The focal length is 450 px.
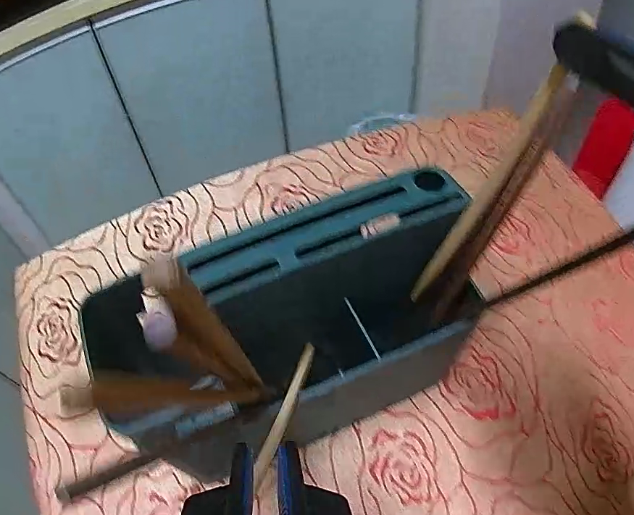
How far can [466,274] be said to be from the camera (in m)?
0.257

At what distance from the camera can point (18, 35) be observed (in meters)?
0.683

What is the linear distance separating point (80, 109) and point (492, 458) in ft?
3.330

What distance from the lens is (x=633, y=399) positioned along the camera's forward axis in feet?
1.059

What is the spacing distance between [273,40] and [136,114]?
1.179 ft

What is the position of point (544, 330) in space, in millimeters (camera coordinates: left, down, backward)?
(-208, 56, -365)

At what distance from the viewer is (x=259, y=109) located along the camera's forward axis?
108.5 cm

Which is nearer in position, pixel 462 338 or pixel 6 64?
pixel 462 338

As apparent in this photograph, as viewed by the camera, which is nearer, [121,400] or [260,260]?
[121,400]

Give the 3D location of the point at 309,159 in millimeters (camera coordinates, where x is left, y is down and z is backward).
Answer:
(6, -110, -492)

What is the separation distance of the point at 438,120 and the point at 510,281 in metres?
0.242

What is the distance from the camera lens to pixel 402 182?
0.787 ft

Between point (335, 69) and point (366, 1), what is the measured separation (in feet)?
0.663

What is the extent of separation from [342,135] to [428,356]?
3.503 ft

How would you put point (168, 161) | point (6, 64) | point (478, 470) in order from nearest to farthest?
point (478, 470) → point (6, 64) → point (168, 161)

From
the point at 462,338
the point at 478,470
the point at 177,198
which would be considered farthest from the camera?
the point at 177,198

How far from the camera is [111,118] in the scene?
0.938 m

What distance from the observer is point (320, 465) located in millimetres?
300

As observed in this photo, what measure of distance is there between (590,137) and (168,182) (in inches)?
40.90

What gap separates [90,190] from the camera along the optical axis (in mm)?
1067

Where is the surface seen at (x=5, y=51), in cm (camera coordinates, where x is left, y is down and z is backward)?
(60.6, -47.2, -68.9)

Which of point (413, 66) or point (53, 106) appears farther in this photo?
point (413, 66)

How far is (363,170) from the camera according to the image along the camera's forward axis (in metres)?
0.483
